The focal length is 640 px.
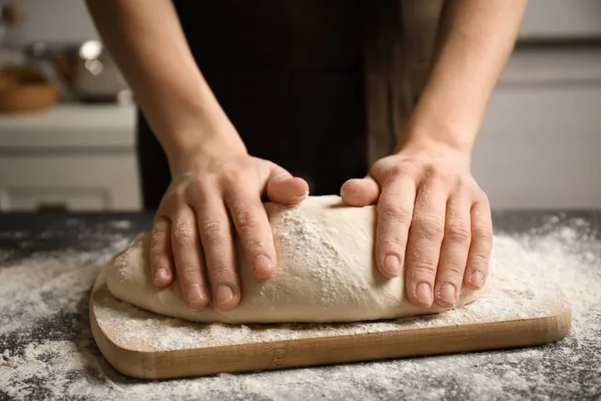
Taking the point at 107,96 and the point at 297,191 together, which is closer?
the point at 297,191

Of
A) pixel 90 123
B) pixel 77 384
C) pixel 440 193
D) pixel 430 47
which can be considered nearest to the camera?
pixel 77 384

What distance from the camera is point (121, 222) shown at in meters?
1.31

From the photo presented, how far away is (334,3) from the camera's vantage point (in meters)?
1.32

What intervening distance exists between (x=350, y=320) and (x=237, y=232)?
0.19 m

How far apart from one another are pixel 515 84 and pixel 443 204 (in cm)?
174

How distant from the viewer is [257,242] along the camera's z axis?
826 mm

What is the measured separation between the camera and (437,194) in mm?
880

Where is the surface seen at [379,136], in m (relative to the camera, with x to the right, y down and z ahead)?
(0.16, -0.13, 1.34)

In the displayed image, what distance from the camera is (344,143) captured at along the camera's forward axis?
1440mm

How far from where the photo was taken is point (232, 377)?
75 cm

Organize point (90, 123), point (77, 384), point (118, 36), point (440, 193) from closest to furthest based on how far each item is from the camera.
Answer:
point (77, 384)
point (440, 193)
point (118, 36)
point (90, 123)

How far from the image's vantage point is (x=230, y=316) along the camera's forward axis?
31.8 inches

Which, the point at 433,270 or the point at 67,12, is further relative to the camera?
the point at 67,12

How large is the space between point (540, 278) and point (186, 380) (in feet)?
1.67

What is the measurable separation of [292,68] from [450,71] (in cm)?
41

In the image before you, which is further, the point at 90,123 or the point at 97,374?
the point at 90,123

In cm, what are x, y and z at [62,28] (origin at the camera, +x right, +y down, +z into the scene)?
(-108, -78, 290)

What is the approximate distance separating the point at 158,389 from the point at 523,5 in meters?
0.88

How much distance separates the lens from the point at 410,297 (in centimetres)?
80

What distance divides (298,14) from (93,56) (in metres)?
1.77

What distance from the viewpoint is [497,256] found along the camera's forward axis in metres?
0.99

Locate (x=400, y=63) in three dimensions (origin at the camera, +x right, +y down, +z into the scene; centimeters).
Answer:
(21, -28, 133)
